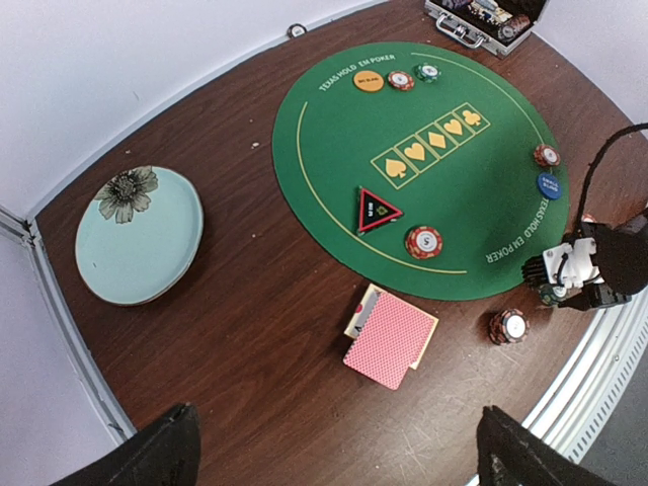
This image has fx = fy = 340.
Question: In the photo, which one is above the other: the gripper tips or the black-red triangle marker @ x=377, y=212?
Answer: The black-red triangle marker @ x=377, y=212 appears above the gripper tips in the photo.

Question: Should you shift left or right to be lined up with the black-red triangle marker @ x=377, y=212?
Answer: The answer is right.

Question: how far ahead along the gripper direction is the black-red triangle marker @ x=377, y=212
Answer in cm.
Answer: 34.5 cm from the fingertips.

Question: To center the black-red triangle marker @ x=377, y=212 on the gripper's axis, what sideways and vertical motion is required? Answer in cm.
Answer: Go 5.1 cm right and 4.1 cm down.

